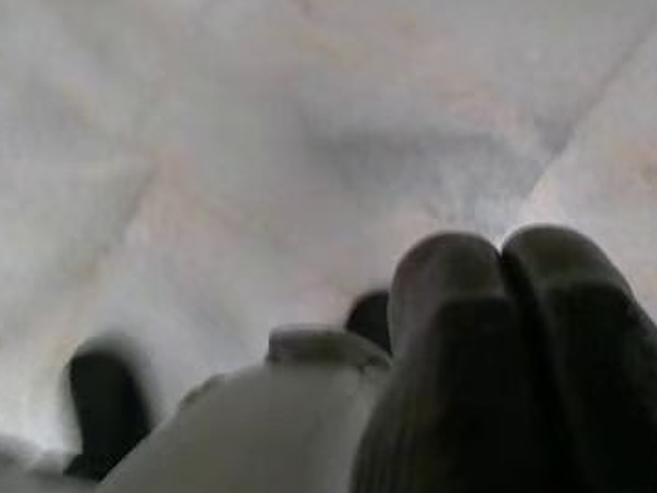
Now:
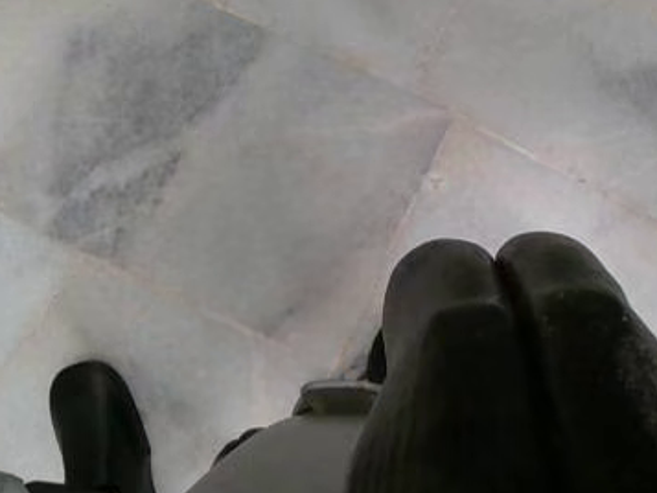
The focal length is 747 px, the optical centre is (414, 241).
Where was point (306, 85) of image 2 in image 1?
[22, 121]
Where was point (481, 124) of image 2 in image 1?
[188, 176]
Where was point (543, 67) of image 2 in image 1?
[255, 125]
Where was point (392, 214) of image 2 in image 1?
[95, 257]
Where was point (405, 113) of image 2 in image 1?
[117, 158]
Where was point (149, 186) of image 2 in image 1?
out of view
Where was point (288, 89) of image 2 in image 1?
[5, 123]
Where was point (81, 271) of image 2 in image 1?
out of view
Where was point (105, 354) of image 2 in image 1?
out of view
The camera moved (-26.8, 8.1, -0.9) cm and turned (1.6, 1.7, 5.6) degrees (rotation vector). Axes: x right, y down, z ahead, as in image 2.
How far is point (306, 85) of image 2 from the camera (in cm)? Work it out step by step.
Match in image 1: (22, 121)
Lens distortion: small
Corrected for the turn = (22, 121) rotated by (-1.6, -1.7, -5.6) degrees = (-14, 181)
Parallax in x = -14 - 306 = -320 px
Pixels from centre = -14 - 414 = -428 px
Depth = (focal length × move right - pixels from centre × move ahead) / parallax = (747 × (-26.8) - (-428) × (-0.9)) / (-320) = (-20019.6 - 385.2) / (-320) = -20404.8 / (-320) = 63.8 cm
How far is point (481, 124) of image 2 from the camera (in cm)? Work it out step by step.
Match in image 1: (188, 176)
Lens distortion: small
Corrected for the turn = (188, 176) rotated by (-1.6, -1.7, -5.6) degrees = (160, 220)
Parallax in x = 160 - 481 = -321 px
Pixels from centre = 160 - 414 = -254 px
Depth = (focal length × move right - pixels from centre × move ahead) / parallax = (747 × (-26.8) - (-254) × (-0.9)) / (-321) = (-20019.6 - 228.6) / (-321) = -20248.2 / (-321) = 63.1 cm
